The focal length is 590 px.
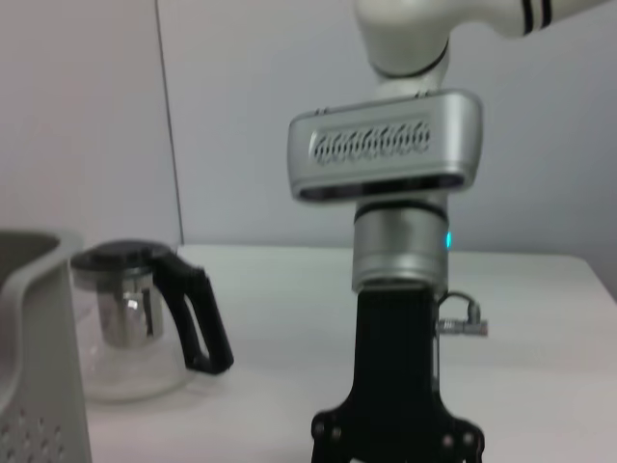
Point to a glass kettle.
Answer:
[136,319]

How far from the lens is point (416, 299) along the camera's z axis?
0.30 m

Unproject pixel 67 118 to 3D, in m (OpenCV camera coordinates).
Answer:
(-0.253, -0.127, 0.638)

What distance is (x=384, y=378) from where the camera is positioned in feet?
0.97

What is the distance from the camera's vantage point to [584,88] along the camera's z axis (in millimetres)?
754

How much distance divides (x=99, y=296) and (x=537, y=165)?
0.59 metres

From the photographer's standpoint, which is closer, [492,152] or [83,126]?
[83,126]

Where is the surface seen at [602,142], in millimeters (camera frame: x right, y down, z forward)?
(389, -122, 771)

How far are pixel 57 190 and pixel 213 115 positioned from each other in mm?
277

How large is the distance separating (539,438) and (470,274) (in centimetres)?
33.2

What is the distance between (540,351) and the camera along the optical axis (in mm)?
539

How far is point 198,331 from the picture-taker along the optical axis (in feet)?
1.68

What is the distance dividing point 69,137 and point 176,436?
365 millimetres

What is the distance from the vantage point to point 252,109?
0.82 m

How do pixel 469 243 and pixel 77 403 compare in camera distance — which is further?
pixel 469 243

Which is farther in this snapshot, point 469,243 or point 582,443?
point 469,243

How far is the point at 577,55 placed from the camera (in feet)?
2.44

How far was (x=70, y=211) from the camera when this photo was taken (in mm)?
644
